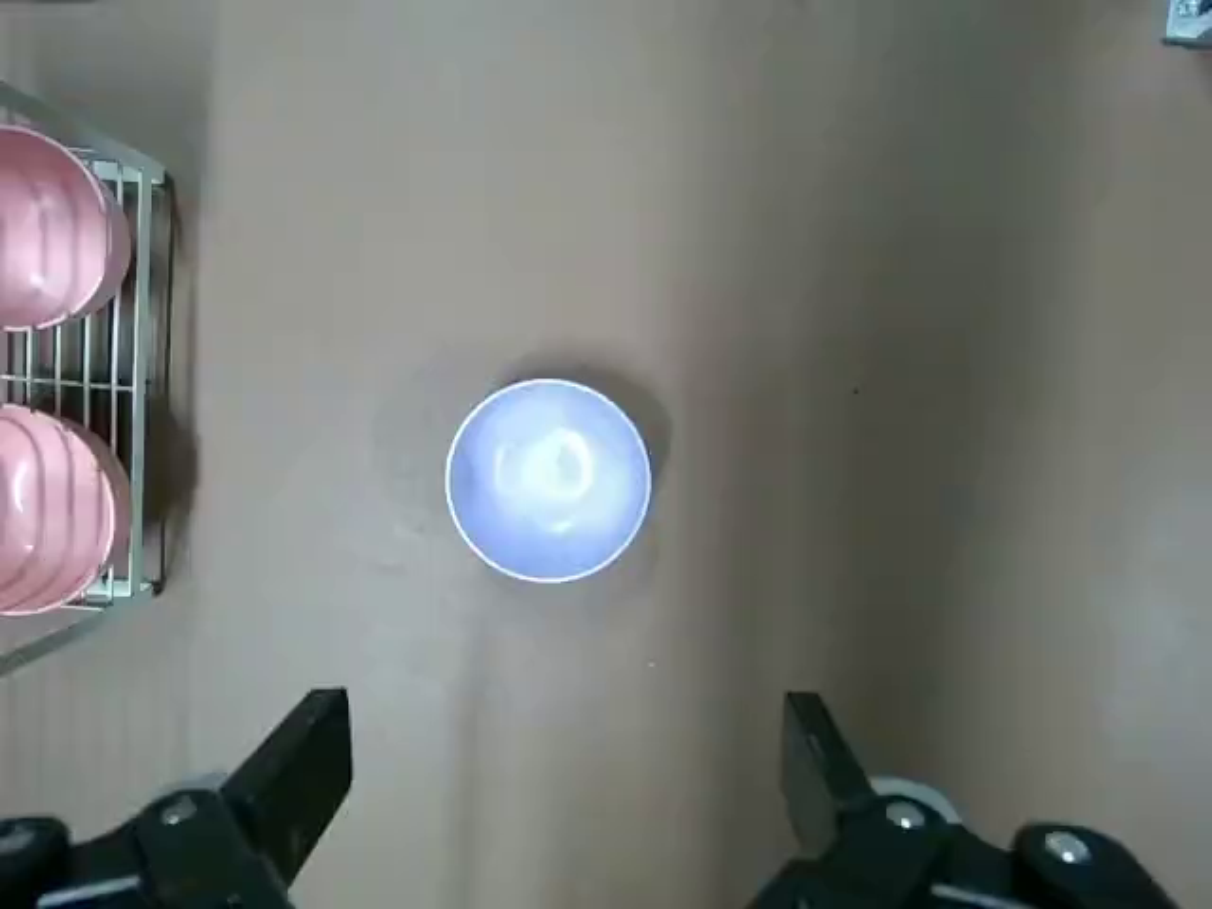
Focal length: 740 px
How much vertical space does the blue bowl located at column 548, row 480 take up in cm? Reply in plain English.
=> Its top is 4cm up.
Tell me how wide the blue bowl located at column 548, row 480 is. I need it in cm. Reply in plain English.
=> Best guess: 14cm.
